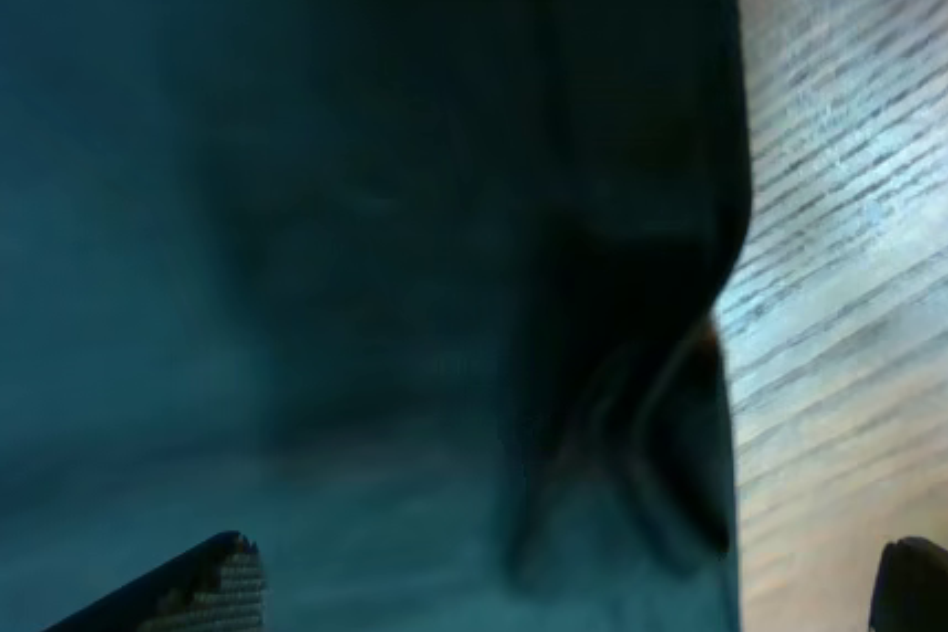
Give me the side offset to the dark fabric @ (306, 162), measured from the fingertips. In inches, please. 1.4in to the left
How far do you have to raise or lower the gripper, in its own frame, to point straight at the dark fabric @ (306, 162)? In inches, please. 1.9in up
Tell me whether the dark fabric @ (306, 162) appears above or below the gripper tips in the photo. above
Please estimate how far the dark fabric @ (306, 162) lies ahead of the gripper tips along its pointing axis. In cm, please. ~2.8cm
